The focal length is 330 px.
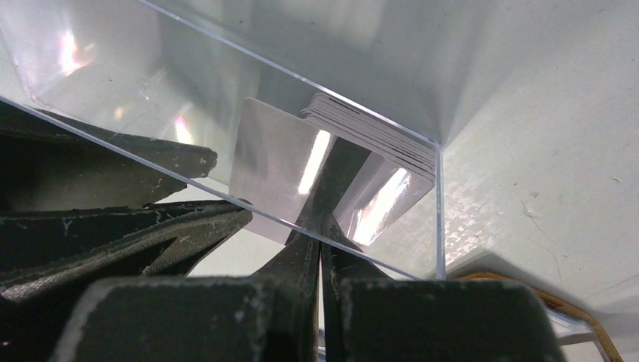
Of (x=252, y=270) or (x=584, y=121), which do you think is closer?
(x=584, y=121)

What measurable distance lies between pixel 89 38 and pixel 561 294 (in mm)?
268

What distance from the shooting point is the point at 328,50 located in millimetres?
113

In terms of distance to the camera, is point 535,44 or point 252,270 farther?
point 252,270

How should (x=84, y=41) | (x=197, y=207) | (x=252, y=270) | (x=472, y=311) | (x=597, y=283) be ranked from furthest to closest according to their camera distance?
(x=252, y=270)
(x=597, y=283)
(x=84, y=41)
(x=197, y=207)
(x=472, y=311)

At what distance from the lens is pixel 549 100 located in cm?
10.5

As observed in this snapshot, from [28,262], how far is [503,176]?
0.505 feet

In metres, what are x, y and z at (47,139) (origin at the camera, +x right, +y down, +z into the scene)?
(-0.081, -0.013, 0.095)

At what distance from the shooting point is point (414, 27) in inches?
3.94

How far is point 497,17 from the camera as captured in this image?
92 mm

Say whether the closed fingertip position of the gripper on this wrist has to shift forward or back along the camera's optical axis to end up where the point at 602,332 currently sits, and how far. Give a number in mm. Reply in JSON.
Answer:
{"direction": "forward", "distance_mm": 36}

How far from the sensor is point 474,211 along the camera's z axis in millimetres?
152

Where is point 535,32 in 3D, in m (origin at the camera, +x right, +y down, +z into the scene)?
(0.062, -0.043, 0.093)

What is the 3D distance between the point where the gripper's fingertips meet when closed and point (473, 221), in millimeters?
74

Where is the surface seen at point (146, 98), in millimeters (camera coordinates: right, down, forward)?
(-83, -40, 151)

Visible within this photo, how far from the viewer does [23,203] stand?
10.3 centimetres

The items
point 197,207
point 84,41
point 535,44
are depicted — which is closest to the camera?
point 535,44

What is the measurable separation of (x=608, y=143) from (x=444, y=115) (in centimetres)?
5.6

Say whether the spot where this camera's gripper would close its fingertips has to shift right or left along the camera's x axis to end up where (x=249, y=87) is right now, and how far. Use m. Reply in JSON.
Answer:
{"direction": "left", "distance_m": 0.029}

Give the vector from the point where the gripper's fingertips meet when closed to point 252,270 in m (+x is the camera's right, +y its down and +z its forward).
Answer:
(-0.057, 0.054, 0.115)

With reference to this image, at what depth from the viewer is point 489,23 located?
3.70 inches

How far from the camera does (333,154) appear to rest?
0.124m

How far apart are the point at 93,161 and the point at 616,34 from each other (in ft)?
0.533

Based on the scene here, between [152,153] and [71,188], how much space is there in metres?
0.028

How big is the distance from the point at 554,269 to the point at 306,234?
14.0 cm

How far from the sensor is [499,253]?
0.553ft

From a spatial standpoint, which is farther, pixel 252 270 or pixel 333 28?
pixel 252 270
